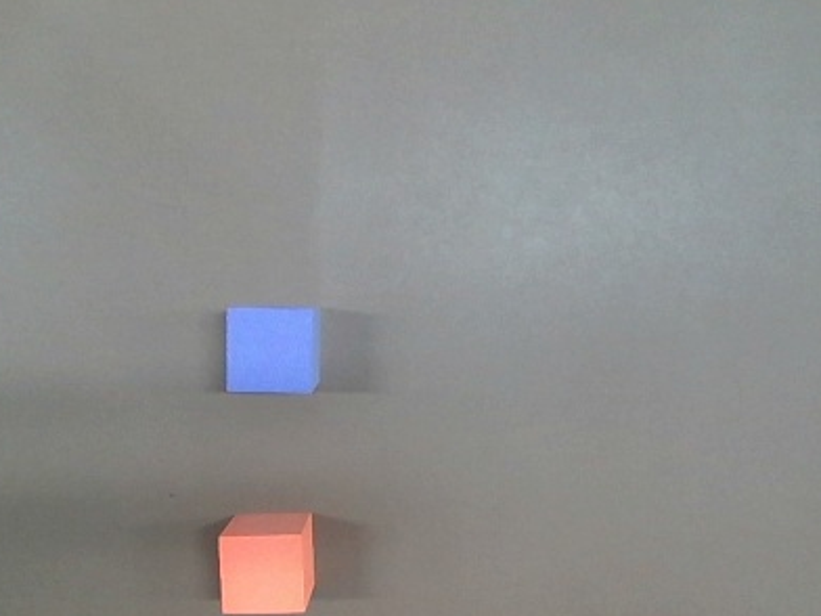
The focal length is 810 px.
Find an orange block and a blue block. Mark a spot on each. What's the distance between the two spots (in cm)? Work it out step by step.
Orange block: pixel (267, 552), depth ≈ 59.4 cm
Blue block: pixel (271, 340), depth ≈ 56.9 cm
Gap in the image plane ≈ 15.4 cm
Depth gap = 59.4 - 56.9 = 2.5 cm
Total distance = √(gap in the image plane² + depth gap²) = √(15.4² + 2.5²) = 15.6 cm
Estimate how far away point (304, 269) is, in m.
0.62
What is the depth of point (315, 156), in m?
0.61
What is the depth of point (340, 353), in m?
0.63
